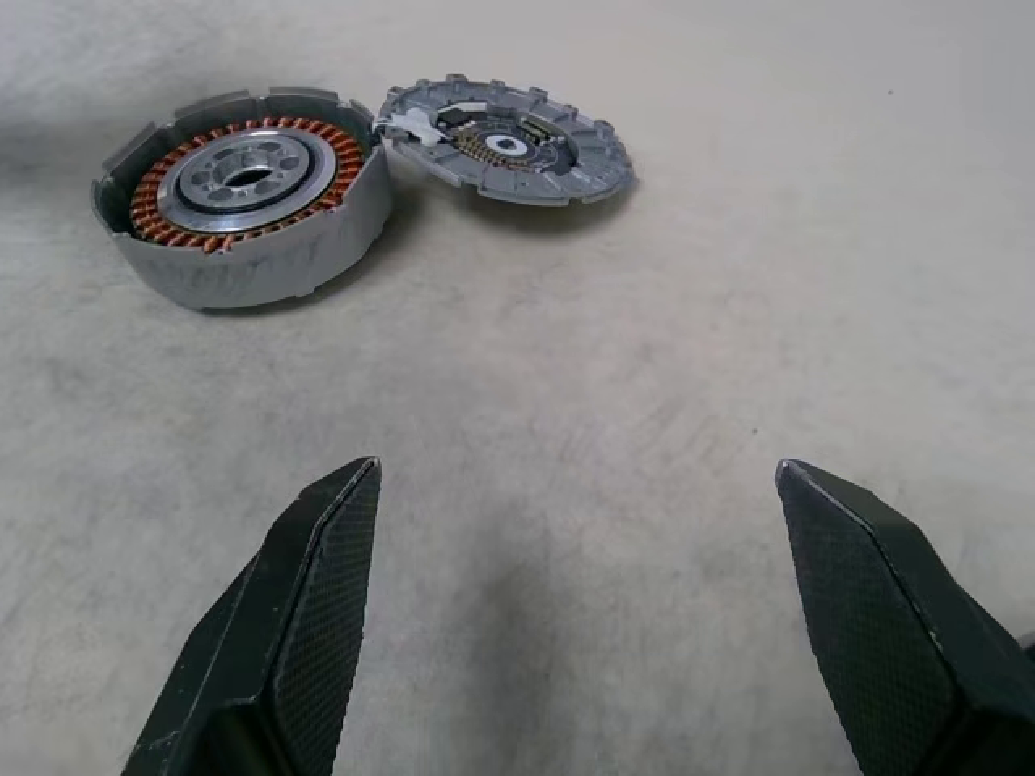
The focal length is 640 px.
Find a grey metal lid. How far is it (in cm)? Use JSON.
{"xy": [526, 149], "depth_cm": 22.5}
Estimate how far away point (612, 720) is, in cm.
11.9
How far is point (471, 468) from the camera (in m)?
0.154
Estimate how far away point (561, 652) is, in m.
0.127
